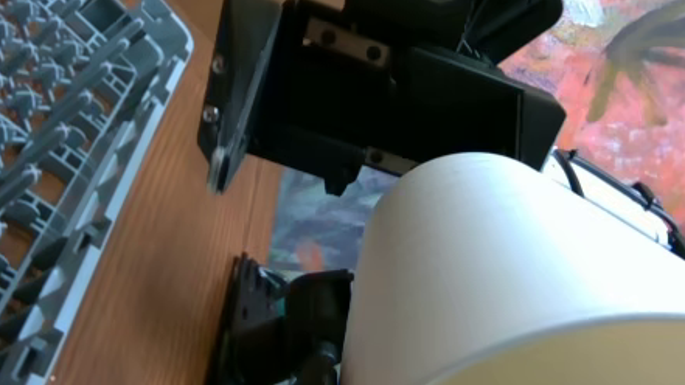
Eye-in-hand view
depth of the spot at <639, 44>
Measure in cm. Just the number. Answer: 94.2
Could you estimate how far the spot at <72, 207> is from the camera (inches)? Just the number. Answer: 15.8
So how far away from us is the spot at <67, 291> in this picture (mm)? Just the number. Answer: 308
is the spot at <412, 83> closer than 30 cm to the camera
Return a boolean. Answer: true
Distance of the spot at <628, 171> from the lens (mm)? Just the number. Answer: 1104
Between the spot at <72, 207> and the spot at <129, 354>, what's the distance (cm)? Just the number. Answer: 13.8
